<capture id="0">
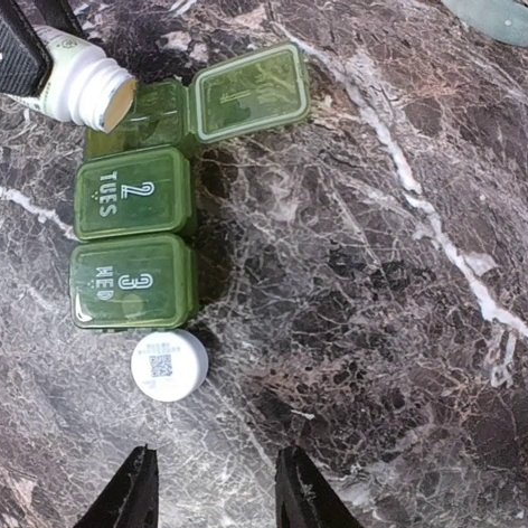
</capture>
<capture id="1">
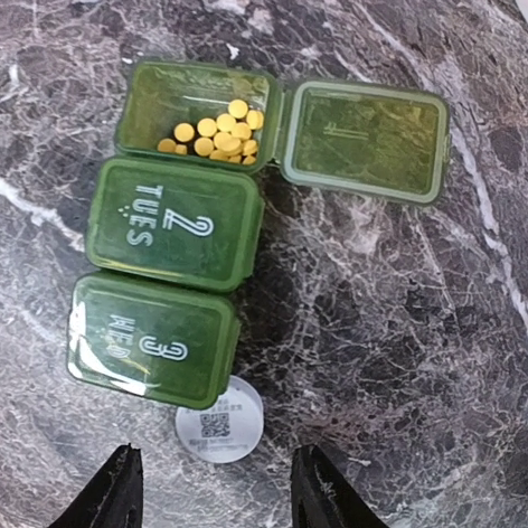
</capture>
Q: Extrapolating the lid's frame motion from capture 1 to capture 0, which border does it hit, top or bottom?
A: top
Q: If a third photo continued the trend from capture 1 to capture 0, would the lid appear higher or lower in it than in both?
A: higher
